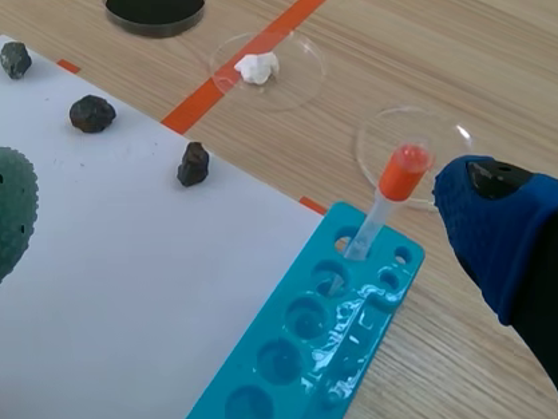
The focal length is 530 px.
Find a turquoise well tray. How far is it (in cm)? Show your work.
Position in the image: (279, 358)
Edges: (241, 337), (347, 410)
Apparent span = √((347 - 241)² + (410 - 337)²) = 129 px
Real span ≈ 5.2 cm
Depth = focal length · real span / apparent span = 530 · 5.2 / 129 = 21.4 cm
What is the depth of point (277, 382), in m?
0.21
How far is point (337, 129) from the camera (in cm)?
39.2
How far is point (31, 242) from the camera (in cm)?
30.6
